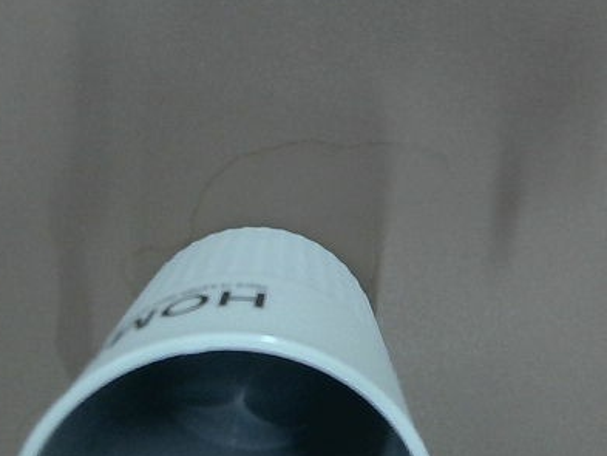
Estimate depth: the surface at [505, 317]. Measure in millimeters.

around 234 mm

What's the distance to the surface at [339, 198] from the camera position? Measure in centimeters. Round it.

around 22 cm

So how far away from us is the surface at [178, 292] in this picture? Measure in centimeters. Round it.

around 16 cm

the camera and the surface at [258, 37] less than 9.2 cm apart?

no

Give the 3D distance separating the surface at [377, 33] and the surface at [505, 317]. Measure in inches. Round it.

around 4 in

